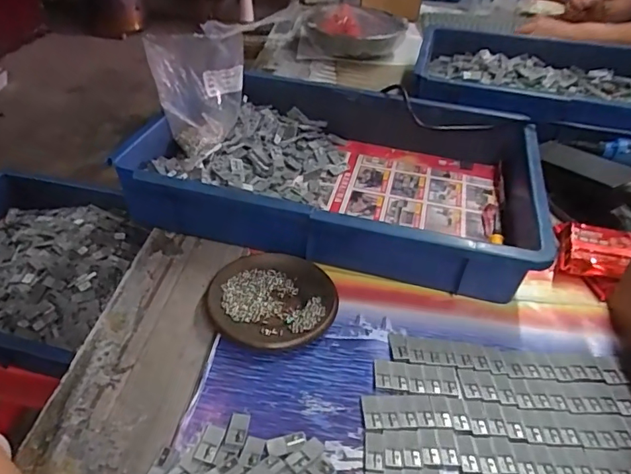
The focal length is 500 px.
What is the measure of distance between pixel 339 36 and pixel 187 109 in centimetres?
45.6

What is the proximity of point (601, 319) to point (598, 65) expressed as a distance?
0.605m

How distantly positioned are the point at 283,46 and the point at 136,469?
3.046 feet

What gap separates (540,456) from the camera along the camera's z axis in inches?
14.13

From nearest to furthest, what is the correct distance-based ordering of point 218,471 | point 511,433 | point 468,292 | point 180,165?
point 218,471, point 511,433, point 468,292, point 180,165

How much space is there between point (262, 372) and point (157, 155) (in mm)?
293

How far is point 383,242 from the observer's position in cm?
44.5

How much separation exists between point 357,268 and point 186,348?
0.178 metres

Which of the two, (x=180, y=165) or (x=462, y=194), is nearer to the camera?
(x=180, y=165)

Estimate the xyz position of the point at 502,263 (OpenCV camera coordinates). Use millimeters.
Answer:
(162, 23, 430)

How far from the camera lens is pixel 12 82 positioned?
2460 mm

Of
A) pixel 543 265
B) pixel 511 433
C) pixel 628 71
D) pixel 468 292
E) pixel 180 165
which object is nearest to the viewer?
pixel 511 433

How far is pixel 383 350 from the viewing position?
1.400ft

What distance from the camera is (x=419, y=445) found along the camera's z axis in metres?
0.361

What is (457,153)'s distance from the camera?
2.202 feet

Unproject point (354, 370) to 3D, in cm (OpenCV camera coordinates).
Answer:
(3.2, 11.0, 41.2)

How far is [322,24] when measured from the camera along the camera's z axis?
962 mm

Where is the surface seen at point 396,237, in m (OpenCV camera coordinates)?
(0.072, 0.001, 0.437)

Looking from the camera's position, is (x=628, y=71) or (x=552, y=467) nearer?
(x=552, y=467)

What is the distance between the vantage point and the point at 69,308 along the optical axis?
60.4 cm

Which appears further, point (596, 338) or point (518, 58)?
point (518, 58)

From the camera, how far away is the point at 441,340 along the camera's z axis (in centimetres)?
44.0

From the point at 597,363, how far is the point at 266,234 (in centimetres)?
31.6
